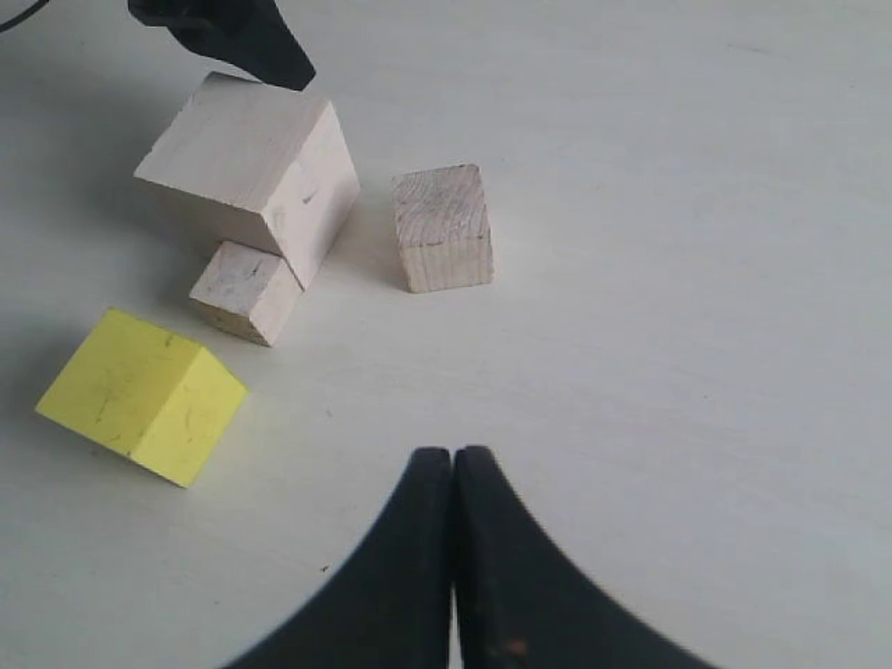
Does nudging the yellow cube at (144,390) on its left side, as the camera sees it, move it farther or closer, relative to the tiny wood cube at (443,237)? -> Closer.
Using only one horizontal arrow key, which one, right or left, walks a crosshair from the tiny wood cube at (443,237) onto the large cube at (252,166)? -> Left.
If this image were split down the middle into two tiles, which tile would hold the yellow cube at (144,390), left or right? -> Left.
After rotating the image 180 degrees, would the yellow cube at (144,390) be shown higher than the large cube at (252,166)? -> Yes.
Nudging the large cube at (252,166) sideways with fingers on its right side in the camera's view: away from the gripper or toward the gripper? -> Away from the gripper.
